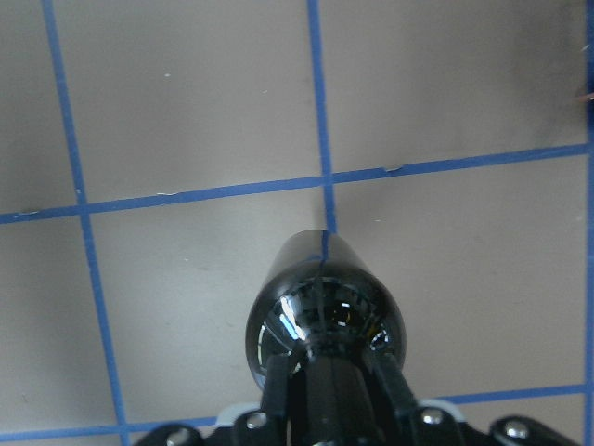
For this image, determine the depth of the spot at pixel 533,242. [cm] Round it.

41 cm, roughly.

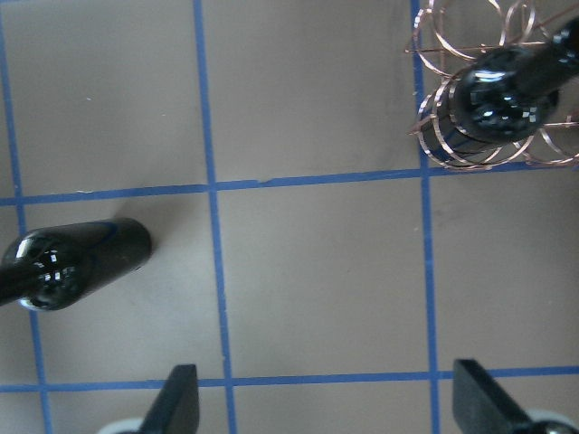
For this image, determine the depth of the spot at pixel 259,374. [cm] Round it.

51 cm, roughly.

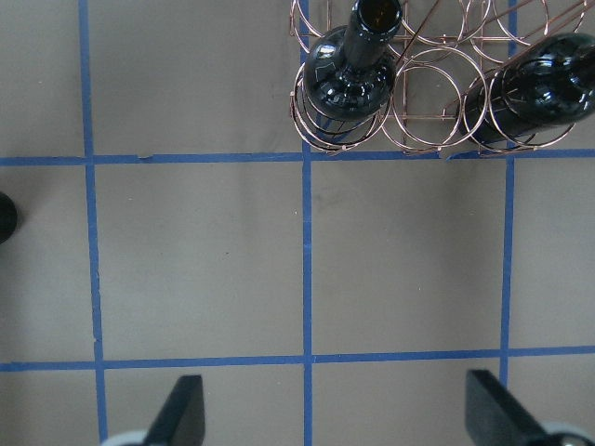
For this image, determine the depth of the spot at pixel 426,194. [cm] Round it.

50 cm, roughly.

